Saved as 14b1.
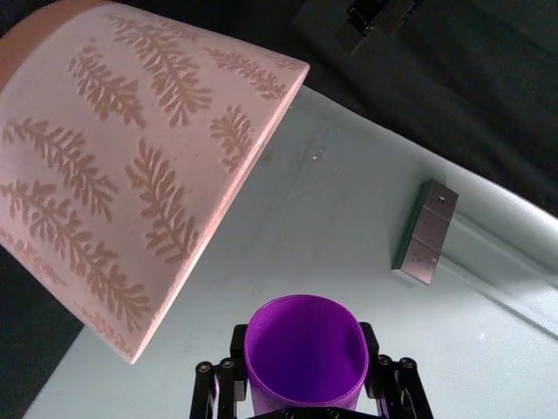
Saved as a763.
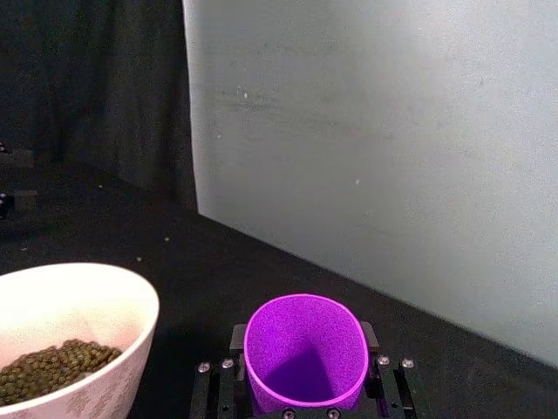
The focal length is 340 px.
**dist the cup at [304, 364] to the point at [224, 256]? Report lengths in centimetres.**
Around 28.8 centimeters.

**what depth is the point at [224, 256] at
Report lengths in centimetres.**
Around 44.3 centimeters.

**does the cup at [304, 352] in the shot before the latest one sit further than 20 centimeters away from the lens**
No.

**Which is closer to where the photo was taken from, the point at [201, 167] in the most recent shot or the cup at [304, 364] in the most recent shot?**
The cup at [304, 364] in the most recent shot.

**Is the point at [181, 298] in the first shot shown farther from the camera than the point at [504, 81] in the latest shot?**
Yes.

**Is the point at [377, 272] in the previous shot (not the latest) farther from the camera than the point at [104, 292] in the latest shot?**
Yes.

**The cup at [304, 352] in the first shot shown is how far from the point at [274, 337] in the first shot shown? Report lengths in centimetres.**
Around 1.6 centimeters.

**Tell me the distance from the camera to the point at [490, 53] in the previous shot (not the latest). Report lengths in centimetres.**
Around 68.6 centimeters.

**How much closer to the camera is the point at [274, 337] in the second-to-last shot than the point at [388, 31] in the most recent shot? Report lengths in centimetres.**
44.1 centimeters.

